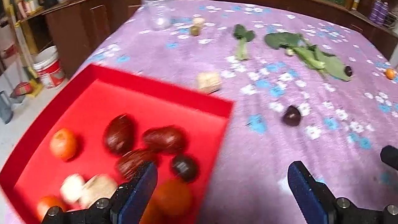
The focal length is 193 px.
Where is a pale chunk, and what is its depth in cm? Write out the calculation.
Location: (209, 81)
Endpoints: (197, 84), (221, 79)
Apparent size = sqrt((221 - 197)**2 + (84 - 79)**2) = 25 px
True size ~ 3.5 cm
Depth = focal length * true size / apparent size = 193 * 3.5 / 25 = 27.0 cm
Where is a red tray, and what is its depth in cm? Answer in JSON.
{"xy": [174, 96], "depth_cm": 24.0}
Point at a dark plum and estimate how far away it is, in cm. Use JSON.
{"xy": [185, 166], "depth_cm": 17.2}
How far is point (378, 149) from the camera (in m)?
0.228
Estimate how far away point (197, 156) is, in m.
0.204
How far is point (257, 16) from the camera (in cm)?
54.7
